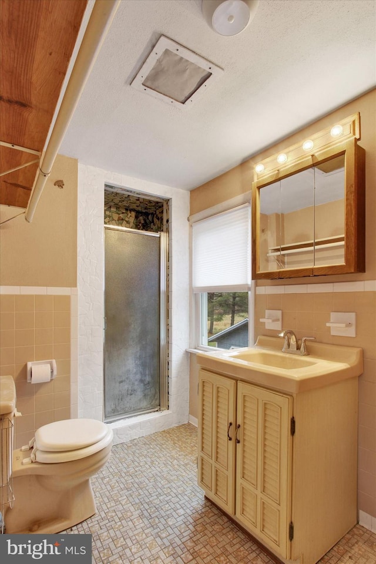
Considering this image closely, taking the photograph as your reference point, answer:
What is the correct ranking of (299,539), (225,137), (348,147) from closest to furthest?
(299,539) → (348,147) → (225,137)

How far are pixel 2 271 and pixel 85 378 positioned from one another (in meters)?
1.02

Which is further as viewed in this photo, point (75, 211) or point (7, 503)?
point (75, 211)

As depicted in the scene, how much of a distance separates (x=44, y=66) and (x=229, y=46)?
0.87 m

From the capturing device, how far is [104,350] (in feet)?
8.69

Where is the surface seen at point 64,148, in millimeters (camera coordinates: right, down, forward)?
(-913, -983, 2184)

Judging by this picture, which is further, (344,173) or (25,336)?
(25,336)

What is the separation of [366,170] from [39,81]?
5.23 feet

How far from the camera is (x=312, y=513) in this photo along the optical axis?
1356mm

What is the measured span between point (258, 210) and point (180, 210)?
107 centimetres

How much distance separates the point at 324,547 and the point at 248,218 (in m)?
2.02

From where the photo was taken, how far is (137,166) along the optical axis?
2486 millimetres

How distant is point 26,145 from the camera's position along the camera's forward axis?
3.93ft

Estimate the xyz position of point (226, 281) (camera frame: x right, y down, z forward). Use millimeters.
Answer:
(334, -8, 2568)

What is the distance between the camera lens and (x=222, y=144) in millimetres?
2127

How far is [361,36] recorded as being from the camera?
1.25m

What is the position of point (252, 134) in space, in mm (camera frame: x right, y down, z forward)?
(439, -995, 2000)

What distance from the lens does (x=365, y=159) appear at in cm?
161

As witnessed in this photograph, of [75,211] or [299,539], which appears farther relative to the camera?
[75,211]

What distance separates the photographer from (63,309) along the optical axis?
224 centimetres

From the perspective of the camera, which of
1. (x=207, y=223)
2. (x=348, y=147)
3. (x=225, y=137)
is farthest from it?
(x=207, y=223)

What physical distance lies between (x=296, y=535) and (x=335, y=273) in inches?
49.1

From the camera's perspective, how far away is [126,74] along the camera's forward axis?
145 cm
